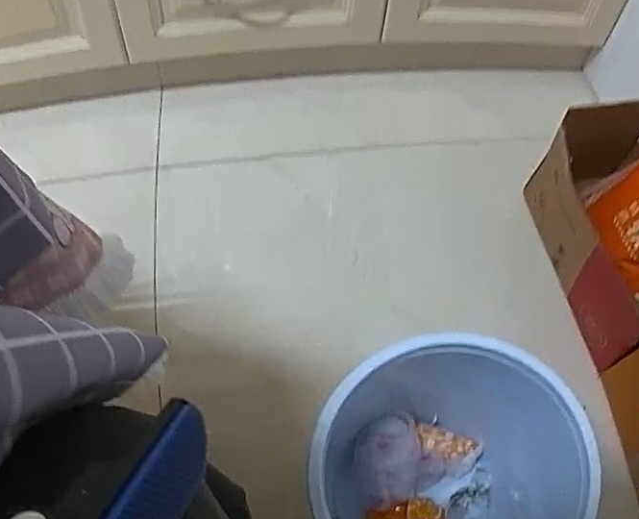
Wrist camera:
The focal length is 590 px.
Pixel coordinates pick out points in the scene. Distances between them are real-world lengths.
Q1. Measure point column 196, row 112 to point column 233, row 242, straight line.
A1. about 24.9 centimetres

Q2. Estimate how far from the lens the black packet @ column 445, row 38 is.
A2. can't see any black packet

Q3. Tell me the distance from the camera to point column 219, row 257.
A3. about 82.0 centimetres

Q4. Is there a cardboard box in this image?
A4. yes

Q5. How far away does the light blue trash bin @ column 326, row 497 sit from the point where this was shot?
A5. about 44.6 centimetres

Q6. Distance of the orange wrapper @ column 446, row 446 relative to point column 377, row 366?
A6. about 22.6 centimetres

